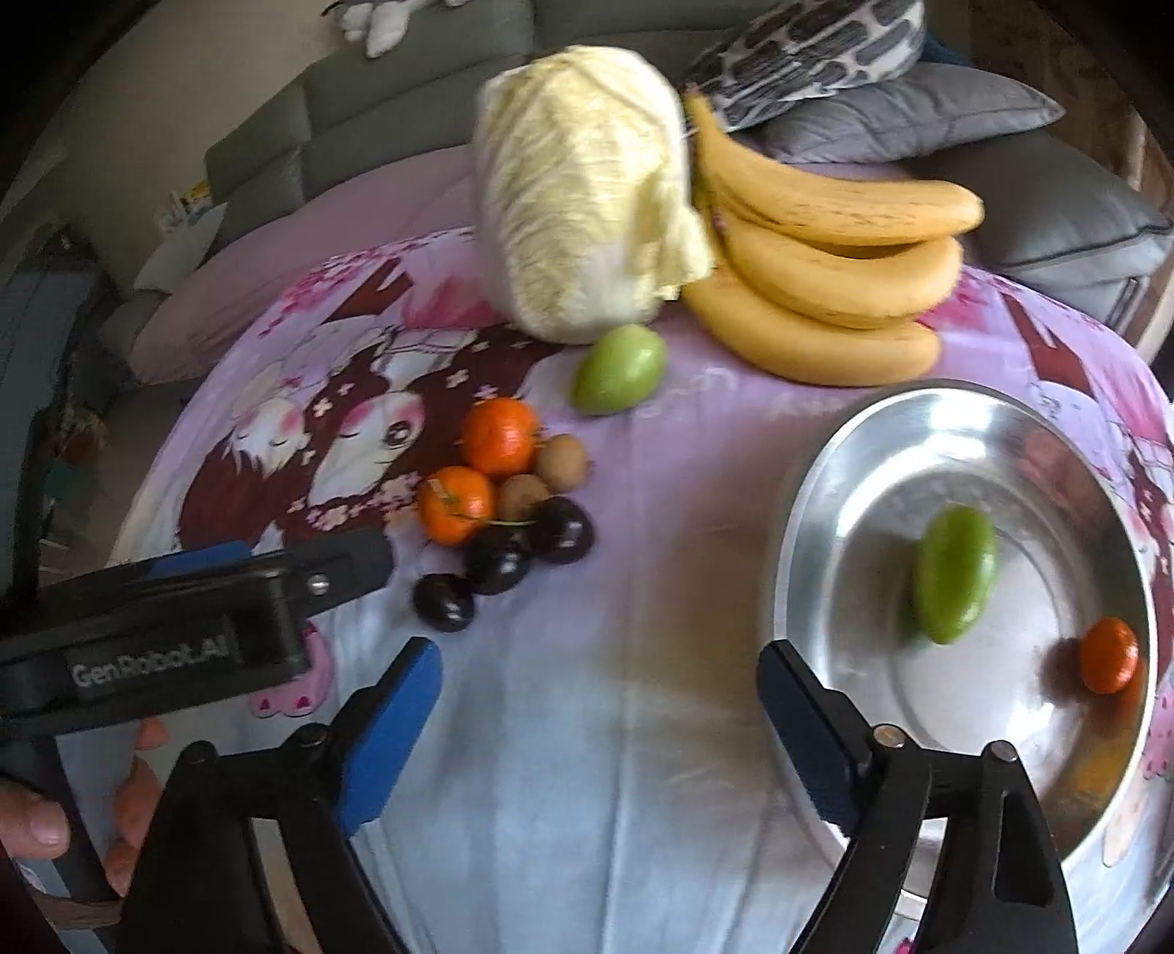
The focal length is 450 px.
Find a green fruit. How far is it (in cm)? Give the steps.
Pixel: (621, 369)
Edges: (589, 351), (649, 396)
Apparent span = sqrt((649 - 589)^2 + (396 - 351)^2) = 75 px
Physical span ≈ 3.7 cm
Depth = focal length * physical span / apparent span = 450 * 3.7 / 75 = 22.2 cm
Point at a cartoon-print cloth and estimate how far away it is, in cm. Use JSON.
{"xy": [588, 796], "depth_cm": 14.2}
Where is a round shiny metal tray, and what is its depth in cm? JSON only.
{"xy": [927, 445], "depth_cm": 17.4}
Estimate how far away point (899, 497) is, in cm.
17.4
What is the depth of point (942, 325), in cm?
22.4
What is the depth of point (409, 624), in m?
0.191
